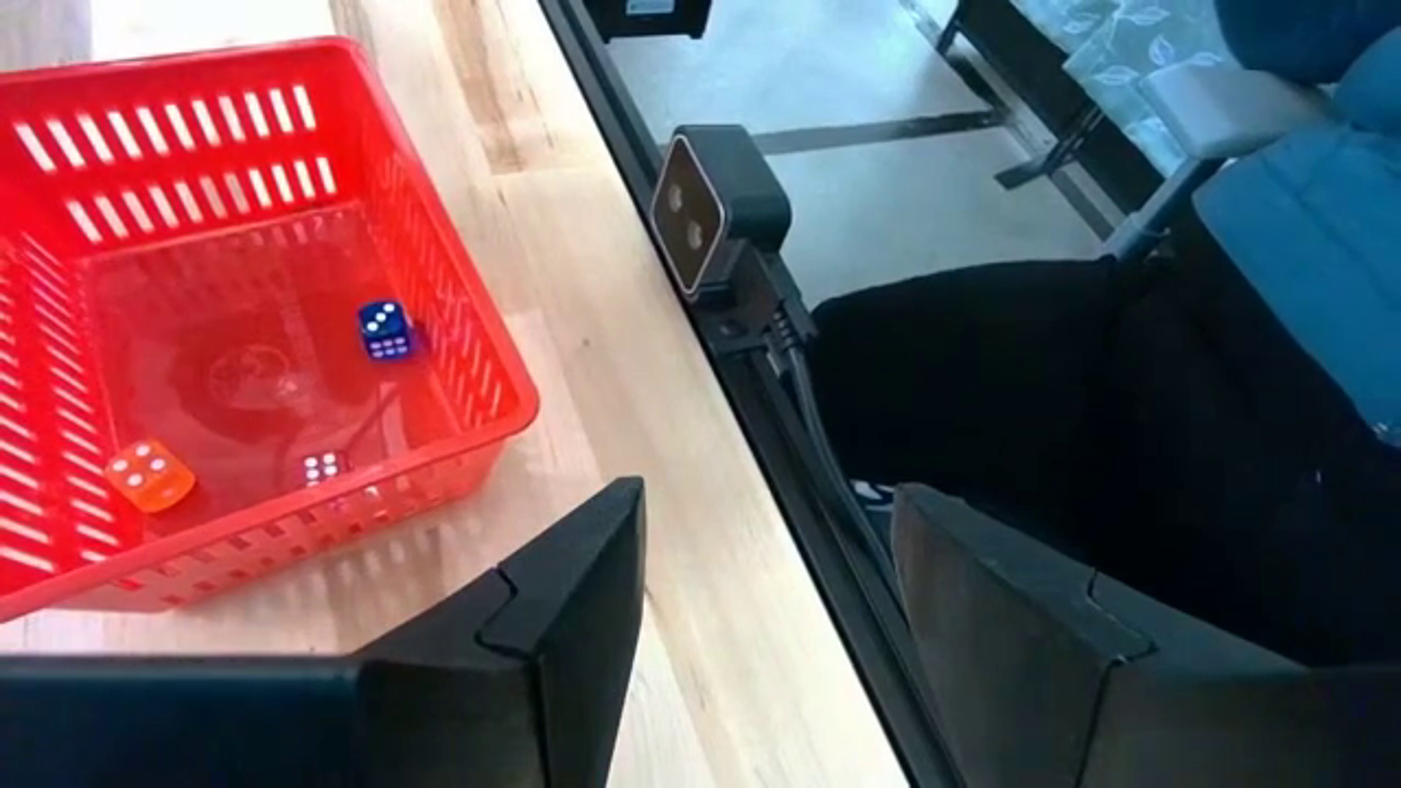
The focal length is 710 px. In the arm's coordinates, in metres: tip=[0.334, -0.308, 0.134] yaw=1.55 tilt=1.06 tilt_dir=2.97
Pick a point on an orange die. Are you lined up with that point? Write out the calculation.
Orange die: at (145, 476)
Spot straight below the gripper: (638, 720)
Offset right in the image: about -0.137 m
Offset up in the image: about 0.047 m
Image right, in the arm's axes = (cos(yaw), sin(yaw)) = (cos(1.55), sin(1.55)) = (0.021, 1.000)
Image up, in the arm's axes = (-sin(yaw), cos(yaw)) = (-1.000, 0.021)
Move = offset right * image right + offset up * image up = -0.137 * (0.021, 1.000) + 0.047 * (-1.000, 0.021) = (-0.050, -0.136) m
Target = tip + move = (0.334, -0.308) + (-0.050, -0.136) = (0.284, -0.444) m
Distance to move = sqrt((-0.050)^2 + (-0.136)^2) = 0.145 m
Lined up (within 0.02 m)? 0.145 >= 0.02, so no
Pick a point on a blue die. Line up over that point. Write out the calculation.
Blue die: at (386, 329)
Spot straight below the gripper: (638, 720)
Offset right in the image: about -0.091 m
Offset up in the image: about 0.103 m
Image right, in the arm's axes = (cos(yaw), sin(yaw)) = (cos(1.55), sin(1.55)) = (0.021, 1.000)
Image up, in the arm's axes = (-sin(yaw), cos(yaw)) = (-1.000, 0.021)
Move = offset right * image right + offset up * image up = -0.091 * (0.021, 1.000) + 0.103 * (-1.000, 0.021) = (-0.105, -0.089) m
Target = tip + move = (0.334, -0.308) + (-0.105, -0.089) = (0.229, -0.397) m
Distance to move = sqrt((-0.105)^2 + (-0.089)^2) = 0.138 m
Already lined up (within 0.02 m)? 0.138 >= 0.02, so no
